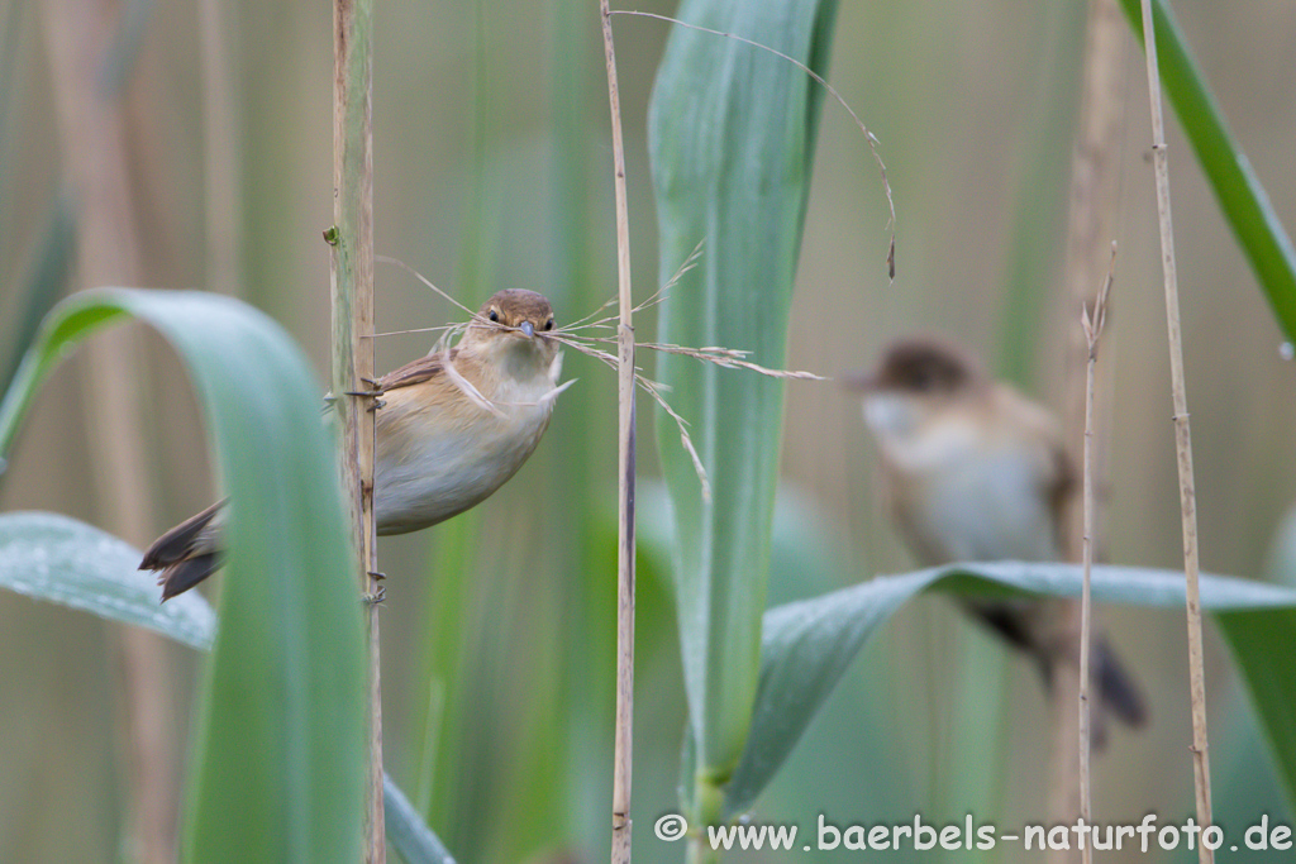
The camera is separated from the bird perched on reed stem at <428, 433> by 37.6 cm.
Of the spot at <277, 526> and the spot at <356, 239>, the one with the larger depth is the spot at <356, 239>.
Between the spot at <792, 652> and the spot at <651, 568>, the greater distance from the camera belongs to the spot at <651, 568>.
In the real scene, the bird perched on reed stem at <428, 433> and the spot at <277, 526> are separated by 11.8 cm, point to point.
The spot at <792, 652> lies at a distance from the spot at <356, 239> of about 13.9 cm.
